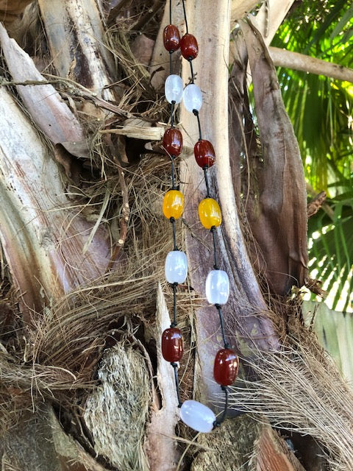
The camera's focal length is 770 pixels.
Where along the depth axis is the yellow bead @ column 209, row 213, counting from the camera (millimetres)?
599 millimeters
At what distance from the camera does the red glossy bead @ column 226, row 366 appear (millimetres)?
557 millimeters
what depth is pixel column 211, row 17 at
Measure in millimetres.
657 millimeters
